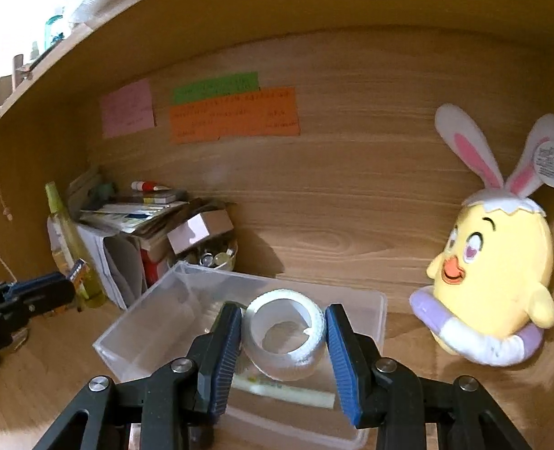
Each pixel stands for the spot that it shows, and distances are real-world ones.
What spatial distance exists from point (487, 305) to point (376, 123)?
232mm

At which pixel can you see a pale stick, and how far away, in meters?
(286, 394), 0.228 meters

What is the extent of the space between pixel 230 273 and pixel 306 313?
0.699ft

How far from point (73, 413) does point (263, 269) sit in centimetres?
40.9

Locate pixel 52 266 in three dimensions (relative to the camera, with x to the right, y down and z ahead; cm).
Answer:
(-45.4, 7.5, 42.6)

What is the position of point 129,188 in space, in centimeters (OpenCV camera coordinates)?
(-28.4, -7.4, 48.5)

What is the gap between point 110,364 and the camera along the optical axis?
225 mm

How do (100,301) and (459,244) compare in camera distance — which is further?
(100,301)

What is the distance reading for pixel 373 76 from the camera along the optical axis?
0.28 meters

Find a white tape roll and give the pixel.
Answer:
(286, 340)

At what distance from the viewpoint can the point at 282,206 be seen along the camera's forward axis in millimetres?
396

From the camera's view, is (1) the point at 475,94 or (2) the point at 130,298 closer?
(1) the point at 475,94

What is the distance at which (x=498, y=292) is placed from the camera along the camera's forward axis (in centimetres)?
18.0

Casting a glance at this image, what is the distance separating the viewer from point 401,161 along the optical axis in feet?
1.02

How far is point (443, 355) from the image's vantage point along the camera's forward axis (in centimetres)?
25.1

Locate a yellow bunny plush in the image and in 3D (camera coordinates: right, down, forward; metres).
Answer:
(499, 274), at (0.192, 0.039, 0.182)

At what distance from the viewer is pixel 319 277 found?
1.382ft

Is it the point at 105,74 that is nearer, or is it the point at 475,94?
the point at 475,94

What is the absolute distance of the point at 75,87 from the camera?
1.005ft

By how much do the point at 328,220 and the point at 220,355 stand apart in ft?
1.04
